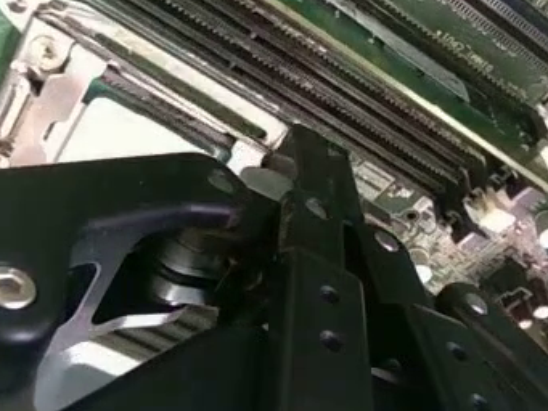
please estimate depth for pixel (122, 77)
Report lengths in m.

0.171

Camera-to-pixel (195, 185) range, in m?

0.107

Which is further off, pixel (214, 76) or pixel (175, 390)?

pixel (214, 76)

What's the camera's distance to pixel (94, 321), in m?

0.102

